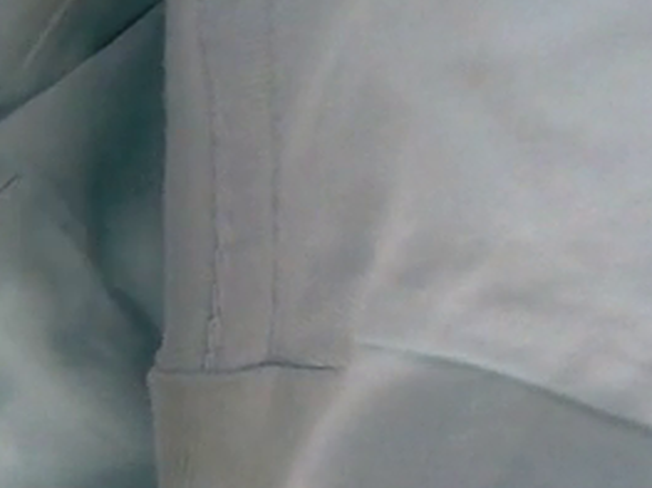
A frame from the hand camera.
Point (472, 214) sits 0.149m from the camera.
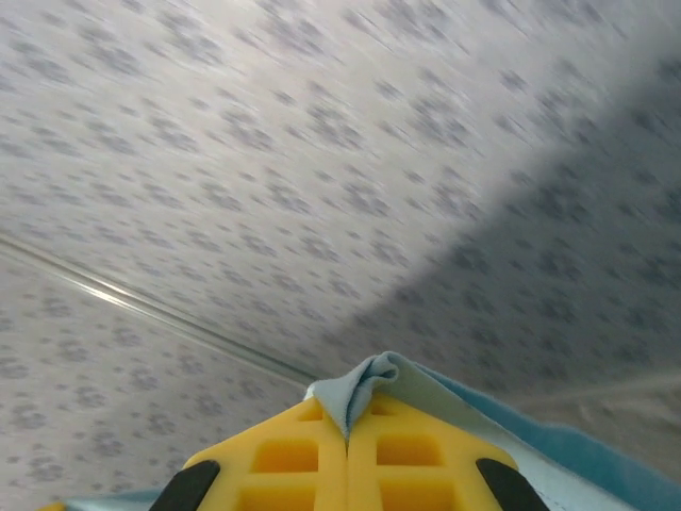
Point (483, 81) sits 0.282m from the camera.
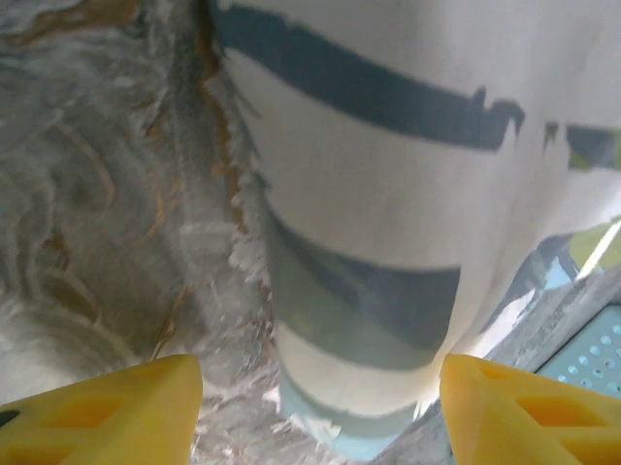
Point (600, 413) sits 0.063m from the camera.
